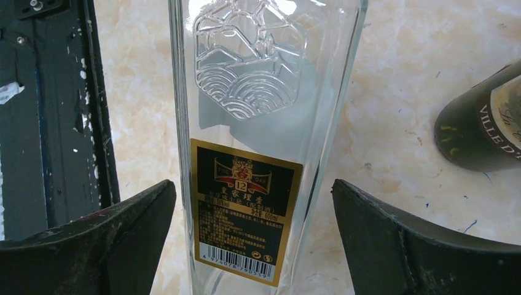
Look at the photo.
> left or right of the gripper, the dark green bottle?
Right.
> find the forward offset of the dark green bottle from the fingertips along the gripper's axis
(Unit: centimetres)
Looks like 5.6 cm.
